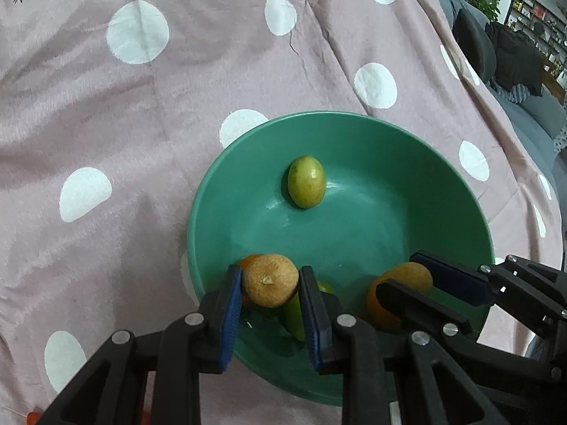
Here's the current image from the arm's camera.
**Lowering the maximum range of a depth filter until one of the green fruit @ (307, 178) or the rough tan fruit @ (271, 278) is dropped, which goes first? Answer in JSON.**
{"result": "the green fruit"}

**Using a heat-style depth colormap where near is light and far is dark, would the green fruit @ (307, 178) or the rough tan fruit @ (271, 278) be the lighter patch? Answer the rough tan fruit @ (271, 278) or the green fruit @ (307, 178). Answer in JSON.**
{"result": "the rough tan fruit"}

